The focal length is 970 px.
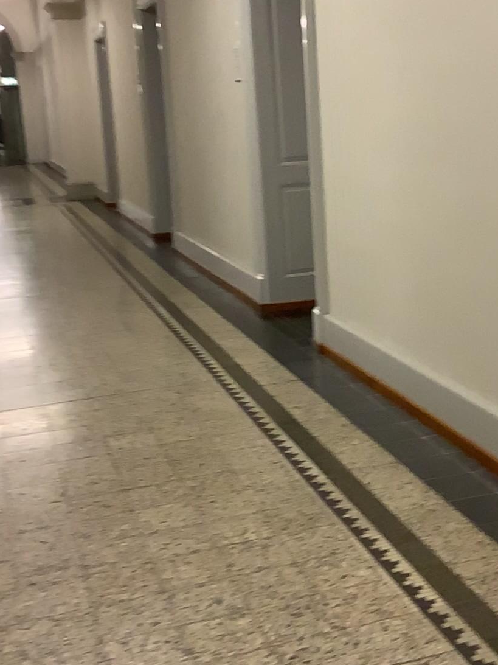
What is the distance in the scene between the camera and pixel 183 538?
10.4 ft

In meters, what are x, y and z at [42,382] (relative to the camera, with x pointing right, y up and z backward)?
(-1.04, -0.25, -4.99)

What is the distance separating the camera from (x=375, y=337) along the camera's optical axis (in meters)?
4.53

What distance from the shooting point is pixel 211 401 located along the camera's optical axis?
4.58m

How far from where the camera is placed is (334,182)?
15.8ft

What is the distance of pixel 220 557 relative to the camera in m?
3.03

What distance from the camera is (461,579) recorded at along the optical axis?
109 inches

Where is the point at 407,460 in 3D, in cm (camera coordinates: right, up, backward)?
(60, -49, -368)

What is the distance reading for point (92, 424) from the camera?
14.3ft

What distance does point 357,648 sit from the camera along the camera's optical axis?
8.13 ft

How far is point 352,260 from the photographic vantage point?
15.4 ft

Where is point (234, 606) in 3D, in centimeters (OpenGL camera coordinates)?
(-4, -75, -272)

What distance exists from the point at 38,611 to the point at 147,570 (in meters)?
0.34
